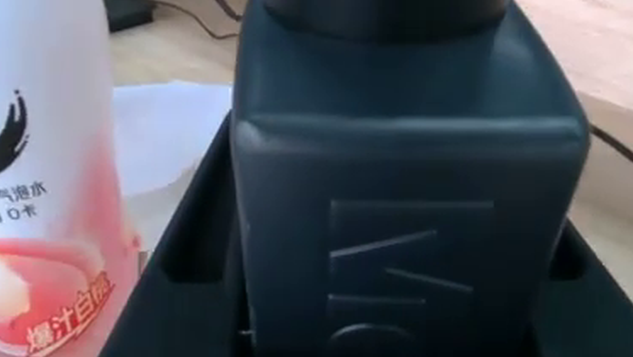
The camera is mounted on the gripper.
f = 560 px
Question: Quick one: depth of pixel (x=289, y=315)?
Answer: That's 70 mm.

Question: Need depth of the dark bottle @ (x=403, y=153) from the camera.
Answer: Depth: 55 mm.

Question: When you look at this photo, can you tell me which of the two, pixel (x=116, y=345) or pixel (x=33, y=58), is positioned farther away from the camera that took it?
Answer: Pixel (x=33, y=58).

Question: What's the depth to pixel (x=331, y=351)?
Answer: Estimated at 74 mm.

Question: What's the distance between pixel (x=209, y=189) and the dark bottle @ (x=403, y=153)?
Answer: About 48 mm apart.

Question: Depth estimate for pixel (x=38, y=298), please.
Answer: Somewhere near 189 mm.

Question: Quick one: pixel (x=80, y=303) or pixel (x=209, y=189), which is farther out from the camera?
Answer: Pixel (x=80, y=303) is the farther one.

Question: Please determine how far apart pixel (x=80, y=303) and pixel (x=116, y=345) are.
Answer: Estimated: 138 mm.

